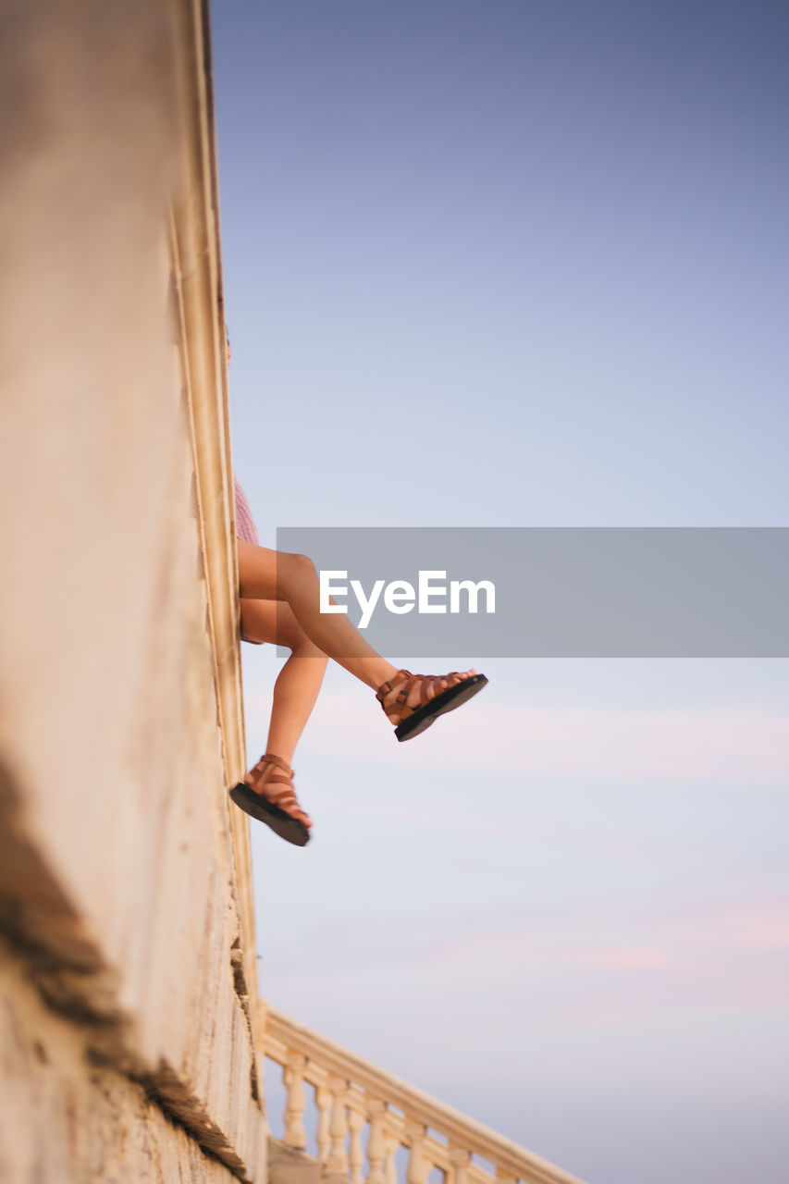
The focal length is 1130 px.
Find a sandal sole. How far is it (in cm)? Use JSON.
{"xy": [439, 706], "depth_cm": 250.7}
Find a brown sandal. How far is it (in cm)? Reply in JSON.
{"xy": [426, 700], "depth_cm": 254.0}
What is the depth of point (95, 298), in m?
1.14
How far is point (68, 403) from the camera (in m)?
1.13
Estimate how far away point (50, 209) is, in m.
1.12
